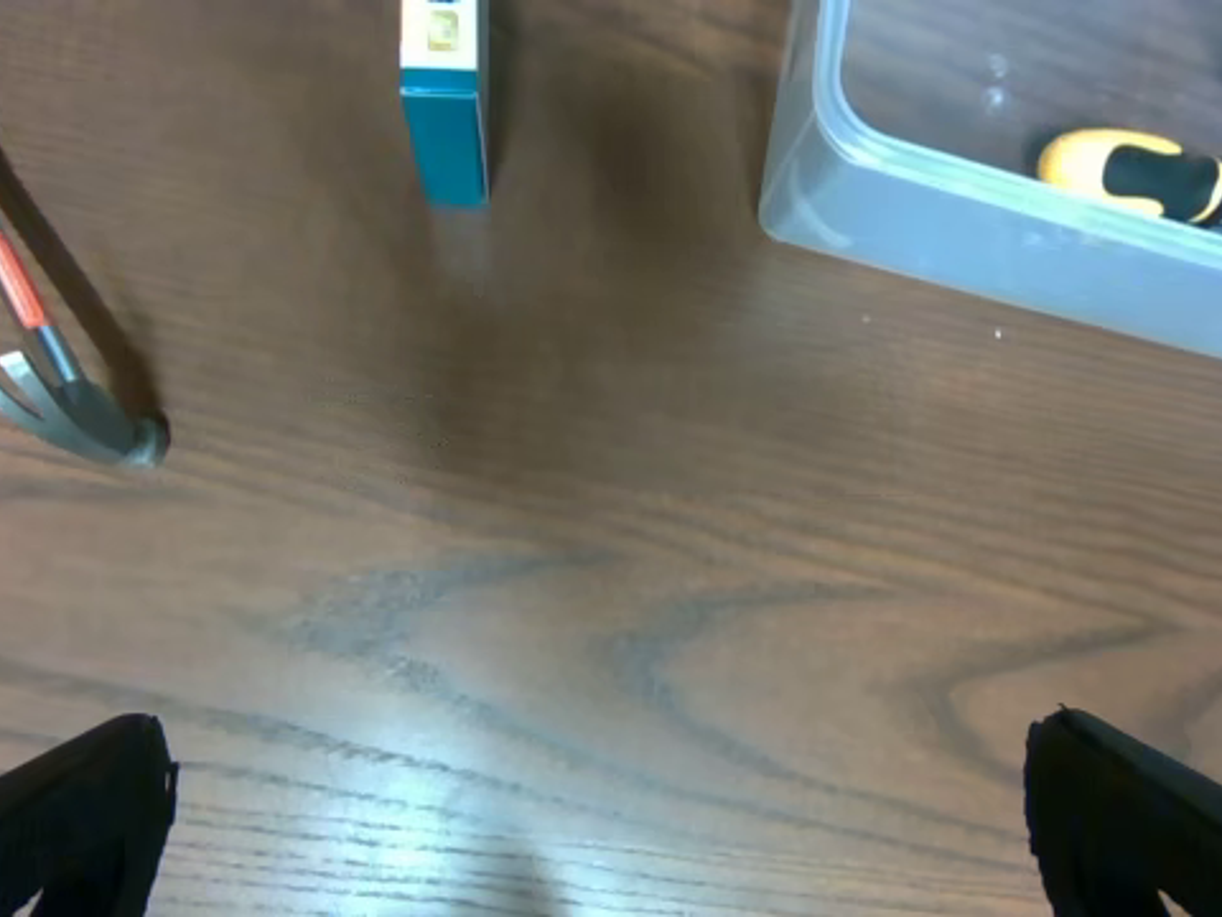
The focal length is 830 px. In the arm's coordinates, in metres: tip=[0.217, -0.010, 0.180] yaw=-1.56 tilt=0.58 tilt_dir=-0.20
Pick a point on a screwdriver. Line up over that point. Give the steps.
Screwdriver: at (1126, 166)
Going straight down, the gripper lands at: (538, 618)
Error right in the image ≈ 0.201 m
Error up in the image ≈ 0.161 m
Image right, in the arm's axes = (cos(yaw), sin(yaw)) = (cos(-1.56), sin(-1.56)) = (0.011, -1.000)
Image up, in the arm's axes = (-sin(yaw), cos(yaw)) = (1.000, 0.011)
Move = error right × image right + error up × image up = 0.201 × (0.011, -1.000) + 0.161 × (1.000, 0.011) = (0.163, -0.199) m
Goal = tip + move = (0.217, -0.010) + (0.163, -0.199) = (0.380, -0.209) m
Length of the move = √(0.163² + (-0.199)²) = 0.257 m
Lined up before moving (within 0.02 m)? 0.257 ≥ 0.02, so no
